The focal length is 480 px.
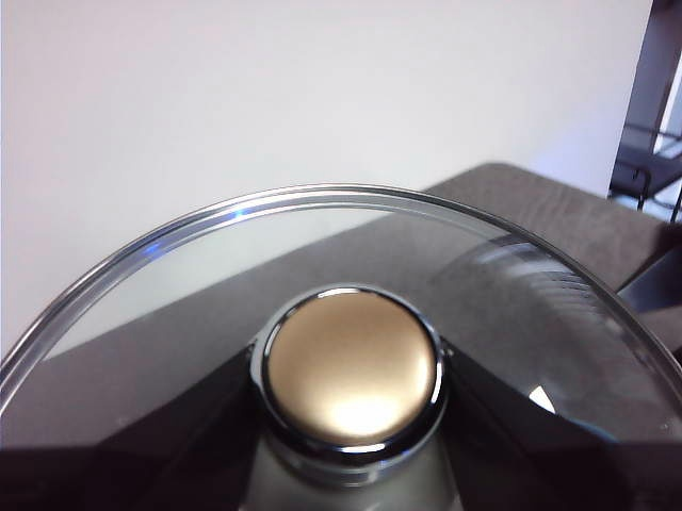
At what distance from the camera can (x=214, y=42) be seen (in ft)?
2.314

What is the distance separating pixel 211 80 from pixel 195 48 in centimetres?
4.9

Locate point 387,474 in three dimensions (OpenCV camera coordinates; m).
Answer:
(0.007, 0.042, 0.094)

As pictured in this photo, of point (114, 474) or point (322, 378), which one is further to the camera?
point (322, 378)

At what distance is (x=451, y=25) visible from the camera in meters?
0.982

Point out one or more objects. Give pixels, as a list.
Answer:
- lid (320, 245)

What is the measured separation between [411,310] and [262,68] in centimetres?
74.6

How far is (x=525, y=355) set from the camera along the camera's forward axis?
0.636 feet

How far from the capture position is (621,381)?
0.541ft

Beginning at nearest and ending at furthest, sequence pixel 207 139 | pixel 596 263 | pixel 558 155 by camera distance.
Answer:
pixel 207 139
pixel 596 263
pixel 558 155

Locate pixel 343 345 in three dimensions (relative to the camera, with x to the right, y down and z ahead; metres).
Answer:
(-0.001, 0.019, 0.100)

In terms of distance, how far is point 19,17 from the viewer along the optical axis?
0.556m

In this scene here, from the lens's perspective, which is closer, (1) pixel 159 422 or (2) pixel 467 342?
(1) pixel 159 422

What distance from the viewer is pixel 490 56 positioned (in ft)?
3.600

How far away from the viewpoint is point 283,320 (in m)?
0.105

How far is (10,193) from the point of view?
633 mm

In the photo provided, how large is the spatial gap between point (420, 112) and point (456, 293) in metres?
0.894

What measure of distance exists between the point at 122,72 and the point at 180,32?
9.8cm
